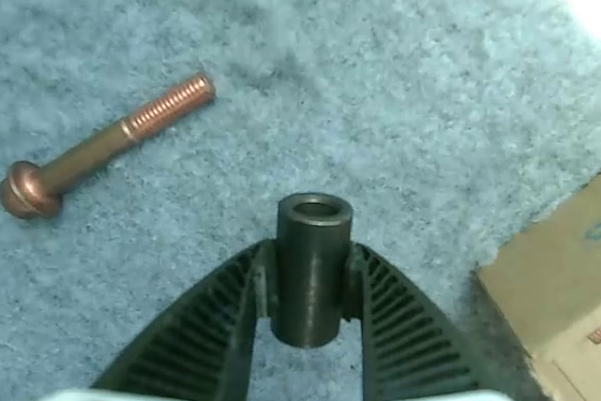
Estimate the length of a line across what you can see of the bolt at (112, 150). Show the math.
Actual size ≈ 6.1 cm
Edge pixels: (2, 205), (181, 117)
Size in the image = √((181 - 2)² + (205 - 117)²) = 199 px
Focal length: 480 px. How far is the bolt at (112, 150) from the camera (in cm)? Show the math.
Depth = focal length × actual size / size in the image = 480 × 6.1 / 199 = 14.7 cm
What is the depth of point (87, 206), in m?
0.17
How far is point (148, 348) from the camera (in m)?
0.09
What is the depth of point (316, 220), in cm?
11.7
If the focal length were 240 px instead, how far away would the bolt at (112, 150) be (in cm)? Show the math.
Depth = focal length × actual size / size in the image = 240 × 6.1 / 199 = 7.4 cm
